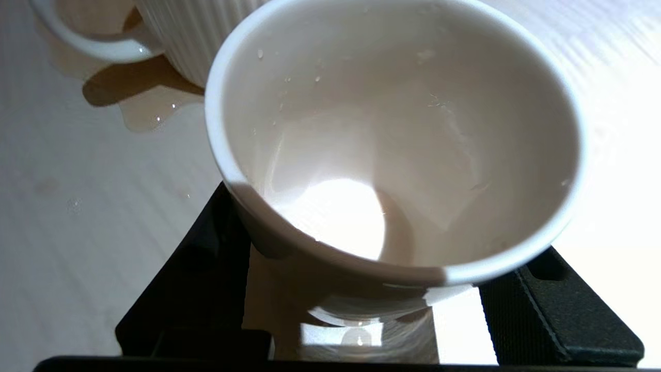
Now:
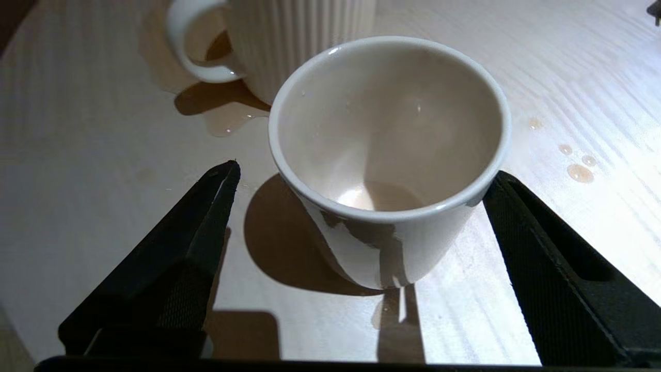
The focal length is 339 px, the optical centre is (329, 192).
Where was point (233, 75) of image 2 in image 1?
[146, 51]
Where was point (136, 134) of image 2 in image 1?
[33, 134]
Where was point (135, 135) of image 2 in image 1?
[31, 135]
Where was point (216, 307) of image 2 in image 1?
hidden
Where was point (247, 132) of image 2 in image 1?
[175, 123]
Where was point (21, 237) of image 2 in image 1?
out of view
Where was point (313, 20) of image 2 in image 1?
out of view
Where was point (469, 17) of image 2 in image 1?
out of view
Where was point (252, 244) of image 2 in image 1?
hidden
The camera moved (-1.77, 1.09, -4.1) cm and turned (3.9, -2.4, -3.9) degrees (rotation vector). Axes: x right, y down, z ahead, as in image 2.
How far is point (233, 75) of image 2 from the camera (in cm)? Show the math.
In image 1: (146, 51)
Lens distortion: small
Corrected for the turn = (146, 51) rotated by (-3.9, 2.4, 3.9) degrees = (177, 69)
Parallax in x = 177 − 233 = -56 px
Pixels from centre = 177 − 329 = -152 px
Depth = (focal length × move right − pixels from centre × move ahead) ÷ parallax = (339 × (-1.77) − (-152) × (-4.1)) ÷ (-56) = (-600.03 − 623.2) ÷ (-56) = -1223.23 ÷ (-56) = 21.8 cm
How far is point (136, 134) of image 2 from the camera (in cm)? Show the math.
In image 1: (33, 134)
Lens distortion: small
Corrected for the turn = (33, 134) rotated by (-3.9, 2.4, 3.9) degrees = (64, 141)
Parallax in x = 64 − 136 = -72 px
Pixels from centre = 64 − 329 = -265 px
Depth = (focal length × move right − pixels from centre × move ahead) ÷ parallax = (339 × (-1.77) − (-265) × (-4.1)) ÷ (-72) = (-600.03 − 1086.5) ÷ (-72) = -1686.53 ÷ (-72) = 23.4 cm
